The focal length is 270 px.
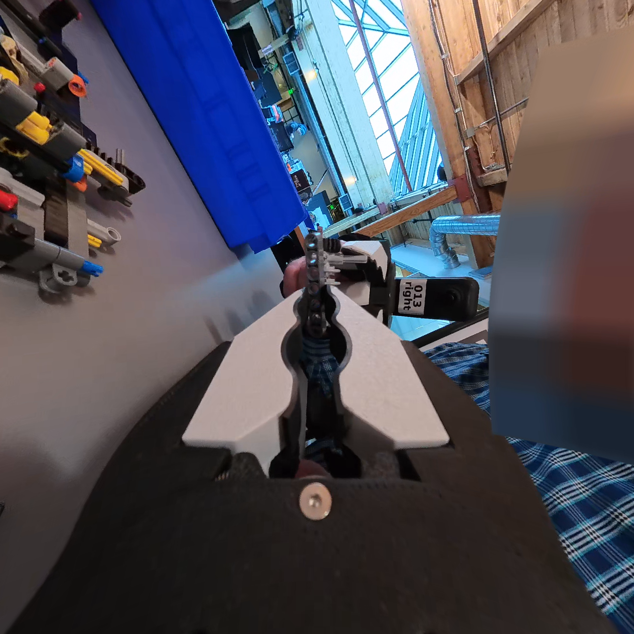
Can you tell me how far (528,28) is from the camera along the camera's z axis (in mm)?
2544

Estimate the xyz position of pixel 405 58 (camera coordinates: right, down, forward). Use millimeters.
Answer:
(1559, -4561, 4695)

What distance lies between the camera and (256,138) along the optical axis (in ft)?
0.91

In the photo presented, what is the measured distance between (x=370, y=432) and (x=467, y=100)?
15.888 ft

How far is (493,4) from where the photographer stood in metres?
2.79

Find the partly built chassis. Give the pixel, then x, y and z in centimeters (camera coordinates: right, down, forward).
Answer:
[44, 164], at (-11.2, -6.2, 10.9)

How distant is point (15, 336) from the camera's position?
9.0 cm

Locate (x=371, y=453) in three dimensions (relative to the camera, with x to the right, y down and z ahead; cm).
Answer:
(1.4, 3.5, 6.7)

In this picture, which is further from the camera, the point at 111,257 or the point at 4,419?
the point at 111,257

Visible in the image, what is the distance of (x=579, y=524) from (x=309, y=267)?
25.3 centimetres

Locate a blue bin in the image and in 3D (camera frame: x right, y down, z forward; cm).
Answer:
(205, 113), at (-11.4, -21.0, 27.4)

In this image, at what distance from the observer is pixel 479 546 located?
0.04m

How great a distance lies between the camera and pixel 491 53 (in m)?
2.81

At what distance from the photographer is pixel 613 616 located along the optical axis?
0.15 m

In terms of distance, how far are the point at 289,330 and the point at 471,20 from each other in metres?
4.98

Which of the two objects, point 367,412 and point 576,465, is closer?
point 367,412

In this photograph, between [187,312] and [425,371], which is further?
[187,312]

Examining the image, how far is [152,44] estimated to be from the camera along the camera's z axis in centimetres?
25.5

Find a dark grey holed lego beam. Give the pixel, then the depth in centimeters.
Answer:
(313,271), 13.4 centimeters

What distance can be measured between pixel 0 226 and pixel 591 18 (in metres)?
3.74
